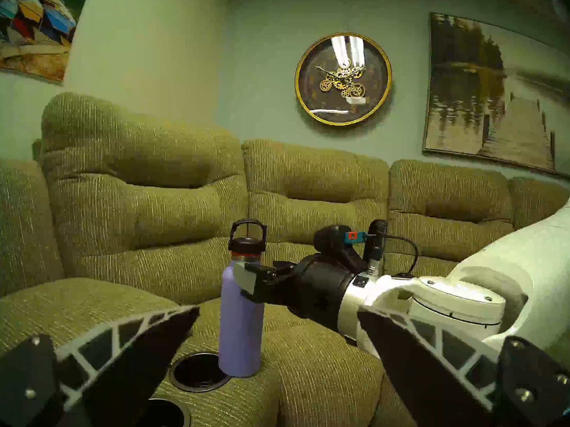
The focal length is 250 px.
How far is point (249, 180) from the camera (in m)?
1.089
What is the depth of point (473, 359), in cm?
6.3
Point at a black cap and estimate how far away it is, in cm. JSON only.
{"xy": [240, 245], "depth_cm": 37.4}
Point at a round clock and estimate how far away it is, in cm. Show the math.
Position in the image: (343, 71)
Edge pixels: (308, 113), (377, 44)
Apparent span = √((377 − 308)² + (113 − 44)²) = 98 px
Real span ≈ 58.6 cm
Distance from the camera = focal length × real span / apparent span = 250 × 58.6 / 98 = 149.5 cm
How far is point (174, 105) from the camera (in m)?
1.410
